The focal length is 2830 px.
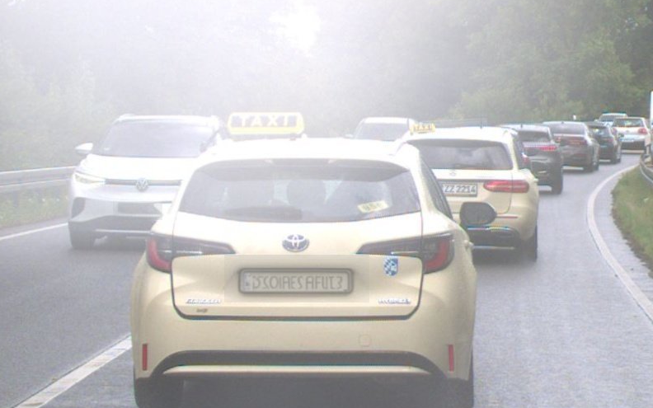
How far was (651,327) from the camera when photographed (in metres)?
21.1

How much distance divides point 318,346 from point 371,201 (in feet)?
3.76

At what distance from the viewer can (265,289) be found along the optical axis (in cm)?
1354

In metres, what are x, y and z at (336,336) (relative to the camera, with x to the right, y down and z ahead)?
(0.05, 0.63, 13.43)

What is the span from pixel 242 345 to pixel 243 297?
0.23 metres

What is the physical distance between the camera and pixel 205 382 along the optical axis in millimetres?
13507

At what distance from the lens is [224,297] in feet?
44.3

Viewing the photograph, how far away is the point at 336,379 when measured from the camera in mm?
13426

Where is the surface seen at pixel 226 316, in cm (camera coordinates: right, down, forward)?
(-48, 54, 1349)

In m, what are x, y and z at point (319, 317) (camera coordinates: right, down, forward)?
(-0.03, 0.53, 13.29)

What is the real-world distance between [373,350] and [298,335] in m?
0.36

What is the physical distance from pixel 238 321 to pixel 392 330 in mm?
737

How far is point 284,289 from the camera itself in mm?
13479

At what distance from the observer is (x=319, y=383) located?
13.4 metres

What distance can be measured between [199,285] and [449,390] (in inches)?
51.2

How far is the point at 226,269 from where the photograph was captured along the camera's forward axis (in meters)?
13.5

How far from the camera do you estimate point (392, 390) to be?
13600mm
